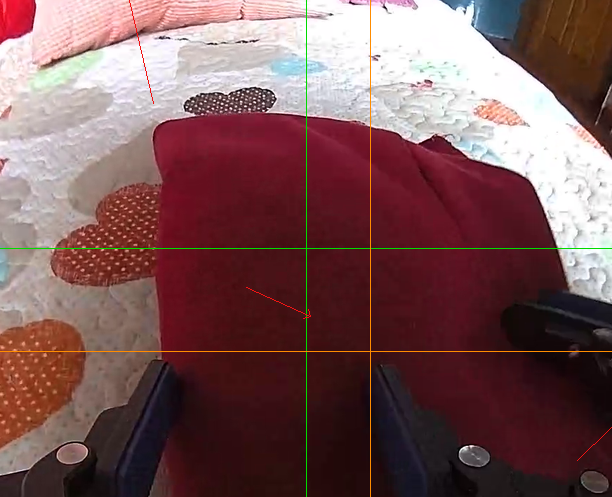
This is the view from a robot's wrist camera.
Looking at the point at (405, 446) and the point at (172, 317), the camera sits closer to the point at (405, 446).
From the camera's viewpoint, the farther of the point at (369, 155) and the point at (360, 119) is the point at (360, 119).
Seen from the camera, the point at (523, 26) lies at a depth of 258.1 cm.
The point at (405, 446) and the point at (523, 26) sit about 340.7 cm from each other.
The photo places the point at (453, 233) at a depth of 16.6 cm.
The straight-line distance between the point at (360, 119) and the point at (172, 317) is 25.8 cm.
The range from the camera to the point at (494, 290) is 15.6 cm.
